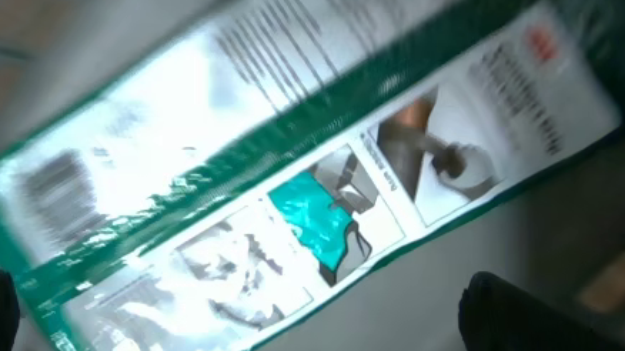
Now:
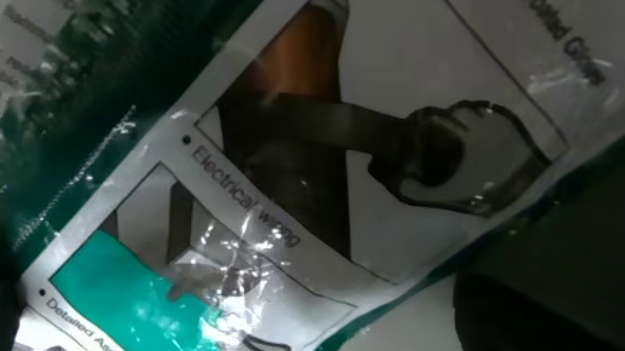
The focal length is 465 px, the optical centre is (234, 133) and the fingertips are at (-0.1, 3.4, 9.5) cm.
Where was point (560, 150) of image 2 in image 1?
[502, 177]
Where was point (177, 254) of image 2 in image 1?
[342, 186]
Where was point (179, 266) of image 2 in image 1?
[341, 192]
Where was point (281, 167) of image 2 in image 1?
[399, 153]
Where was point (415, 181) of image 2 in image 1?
[446, 173]
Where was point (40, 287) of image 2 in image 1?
[260, 197]
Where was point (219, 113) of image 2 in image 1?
[378, 126]
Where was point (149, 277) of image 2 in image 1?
[322, 196]
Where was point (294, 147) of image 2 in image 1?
[406, 145]
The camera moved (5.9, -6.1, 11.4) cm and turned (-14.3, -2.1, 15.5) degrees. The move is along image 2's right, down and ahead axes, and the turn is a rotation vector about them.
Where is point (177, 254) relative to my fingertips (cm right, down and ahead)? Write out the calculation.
Match in image 1: (342, 186)
Lens distortion: small
With the camera's turn undone = (342, 186) rotated by (14.3, 2.1, -15.5) degrees = (356, 37)
Disparity in y = 37 − 254 = -217 px
Pixels from centre = 37 − 133 = -96 px
Depth = (focal length × move down − pixels from centre × move ahead) / disparity = (465 × (-6.1) − (-96) × 11.4) / (-217) = (-2836.5 − (-1094.4)) / (-217) = -1742.1 / (-217) = 8.0 cm
Right of the camera = (x − centre x) × depth / focal length = (177 − 234) × 8.0 / 465 = -1.0 cm
Down from the camera = (y − centre y) × depth / focal length = (254 − 133) × 8.0 / 465 = 2.1 cm
From the fingertips = (right, down, depth) − fingertips = (-1.0, 2.1, 8.0) − (-0.1, 3.4, 9.5) = (-0.9, -1.3, -1.5) cm
Is that point where the fingertips would close? maybe
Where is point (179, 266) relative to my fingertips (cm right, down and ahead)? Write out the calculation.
Match in image 1: (341, 192)
Lens distortion: small
With the camera's turn undone = (341, 192) rotated by (14.3, 2.1, -15.5) degrees = (356, 43)
Disparity in y = 43 − 266 = -223 px
Pixels from centre = 43 − 133 = -90 px
Depth = (focal length × move down − pixels from centre × move ahead) / disparity = (465 × (-6.1) − (-90) × 11.4) / (-223) = (-2836.5 − (-1026)) / (-223) = -1810.5 / (-223) = 8.1 cm
Right of the camera = (x − centre x) × depth / focal length = (179 − 234) × 8.1 / 465 = -1.0 cm
Down from the camera = (y − centre y) × depth / focal length = (266 − 133) × 8.1 / 465 = 2.3 cm
From the fingertips = (right, down, depth) − fingertips = (-1.0, 2.3, 8.1) − (-0.1, 3.4, 9.5) = (-0.9, -1.1, -1.4) cm
Is that point where the fingertips would close? maybe
